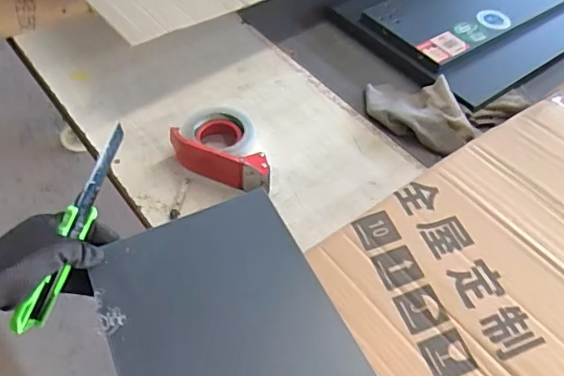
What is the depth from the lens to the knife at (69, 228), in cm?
49.7
